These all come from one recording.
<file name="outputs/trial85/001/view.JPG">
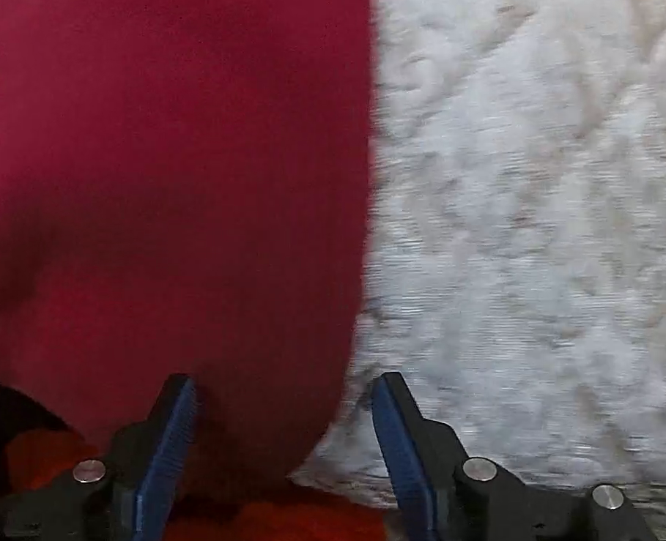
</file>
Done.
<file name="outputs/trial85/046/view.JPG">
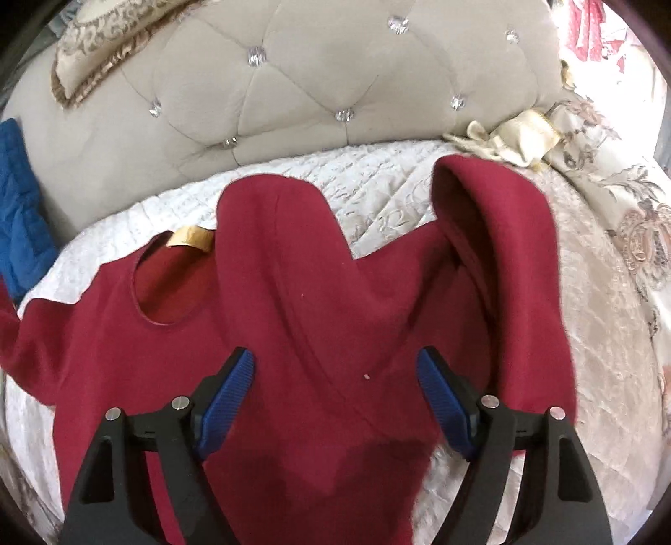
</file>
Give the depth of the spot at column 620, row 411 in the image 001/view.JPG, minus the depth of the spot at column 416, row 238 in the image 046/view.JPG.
-56 mm

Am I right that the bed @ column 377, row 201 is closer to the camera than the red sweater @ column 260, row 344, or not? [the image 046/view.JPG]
no

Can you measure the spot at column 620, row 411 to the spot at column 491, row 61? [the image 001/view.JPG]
110 mm

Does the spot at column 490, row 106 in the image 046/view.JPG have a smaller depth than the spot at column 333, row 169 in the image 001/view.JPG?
no

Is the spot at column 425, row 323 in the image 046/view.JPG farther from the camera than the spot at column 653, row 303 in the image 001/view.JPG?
yes

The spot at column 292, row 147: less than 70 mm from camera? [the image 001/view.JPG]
no

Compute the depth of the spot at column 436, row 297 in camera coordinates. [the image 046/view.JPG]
144 mm

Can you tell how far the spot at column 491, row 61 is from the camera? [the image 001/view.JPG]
128 mm

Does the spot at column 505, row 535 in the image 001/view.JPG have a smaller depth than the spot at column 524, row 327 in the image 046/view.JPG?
yes

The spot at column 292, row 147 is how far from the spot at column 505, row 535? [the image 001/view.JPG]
106 mm

